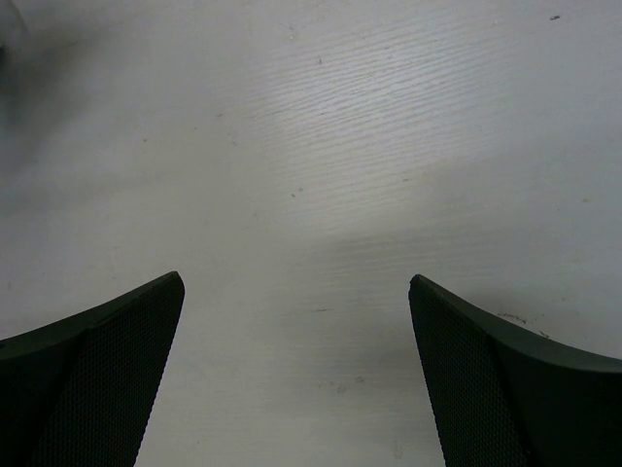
Operator: How far back from the lens is the surface at 2,327?
a. 35.9 cm
b. 60.4 cm
c. 21.4 cm
Robot: a. 35.9 cm
Operator: How far back from the lens is the surface at 223,357?
a. 18.0 cm
b. 28.3 cm
Robot: b. 28.3 cm
Operator: How far back from the lens is the surface at 384,372?
a. 81.6 cm
b. 54.6 cm
c. 36.5 cm
d. 24.4 cm
Robot: d. 24.4 cm
Operator: How far back from the lens is the surface at 329,228?
a. 24.4 cm
b. 16.9 cm
c. 35.4 cm
d. 11.7 cm
Robot: a. 24.4 cm
Operator: How far back from the lens is the surface at 592,140?
a. 36.3 cm
b. 10.4 cm
c. 19.4 cm
d. 5.6 cm
Robot: c. 19.4 cm
Operator: How far back from the lens is the surface at 265,155?
a. 40.5 cm
b. 25.2 cm
Robot: b. 25.2 cm
Operator: The surface at 348,422 closer than 50 cm to the lens?
a. No
b. Yes
Robot: b. Yes
Operator: Distance from the surface at 592,140 to the surface at 348,422?
a. 6.2 cm
b. 9.5 cm
c. 22.1 cm
d. 14.5 cm
Robot: c. 22.1 cm
